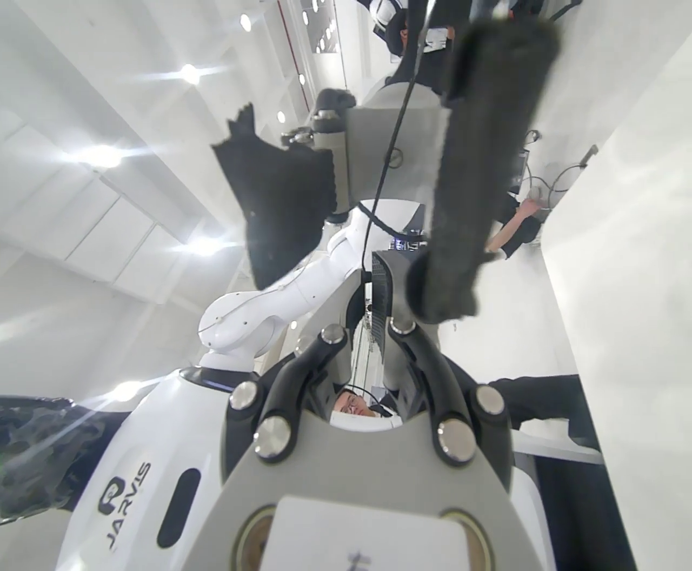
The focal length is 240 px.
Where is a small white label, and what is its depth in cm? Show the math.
Position in the image: (313, 534)
Edge pixels: (270, 533), (464, 533)
Span in the image = 464 − 270 = 194 px
Actual span ≈ 3.6 cm
Distance from the camera = focal length × actual span ÷ span in the image = 240 × 3.6 ÷ 194 = 4.5 cm
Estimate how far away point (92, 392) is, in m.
3.12
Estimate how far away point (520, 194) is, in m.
1.91
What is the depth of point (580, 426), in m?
0.71
